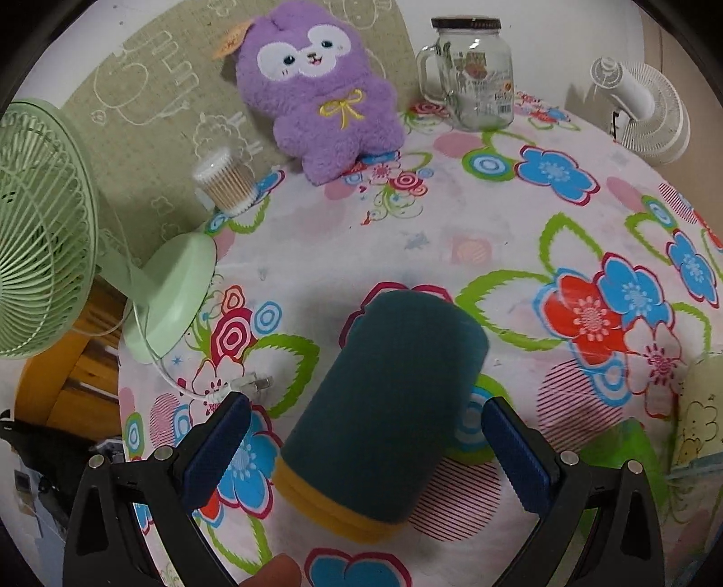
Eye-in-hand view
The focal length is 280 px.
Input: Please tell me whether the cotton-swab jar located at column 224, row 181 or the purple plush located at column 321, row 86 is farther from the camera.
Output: cotton-swab jar
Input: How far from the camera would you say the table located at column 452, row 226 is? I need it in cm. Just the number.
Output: 19.5
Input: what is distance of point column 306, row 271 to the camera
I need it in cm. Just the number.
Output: 21.7
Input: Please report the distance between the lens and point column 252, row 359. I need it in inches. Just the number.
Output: 7.7
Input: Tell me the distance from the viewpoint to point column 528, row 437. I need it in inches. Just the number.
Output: 2.9
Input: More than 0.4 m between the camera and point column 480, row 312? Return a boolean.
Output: false
